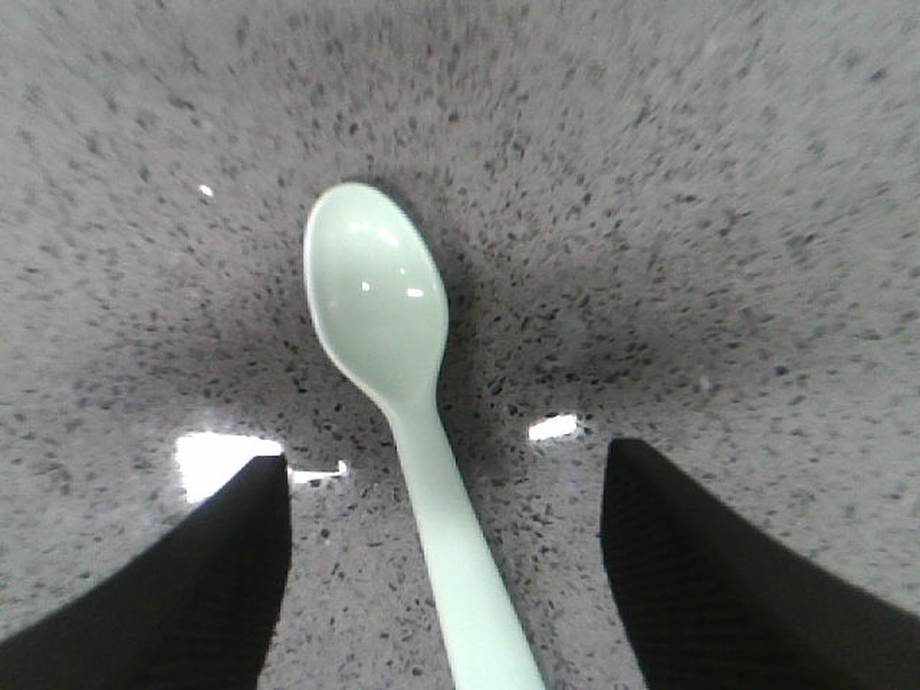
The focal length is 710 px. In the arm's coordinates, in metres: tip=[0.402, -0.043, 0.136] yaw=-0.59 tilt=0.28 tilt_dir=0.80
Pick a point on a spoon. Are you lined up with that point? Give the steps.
Spoon: pixel (381, 308)
Where the gripper would land: (427, 411)
Gap right in the picture ≈ -0.012 m
Gap up in the picture ≈ 0.025 m
Picture right, in the arm's axes = (cos(yaw), sin(yaw)) = (cos(-0.59), sin(-0.59)) = (0.831, -0.556)
Picture up, in the arm's axes = (-sin(yaw), cos(yaw)) = (0.556, 0.831)
Move = gap right * picture right + gap up * picture up = -0.012 * (0.831, -0.556) + 0.025 * (0.556, 0.831) = (0.004, 0.027) m
Goal = tip + move = (0.402, -0.043) + (0.004, 0.027) = (0.406, -0.016) m
Distance to move = sqrt(0.004^2 + 0.027^2) = 0.027 m
Lined up (within 0.02 m)? 0.027 >= 0.02, so no
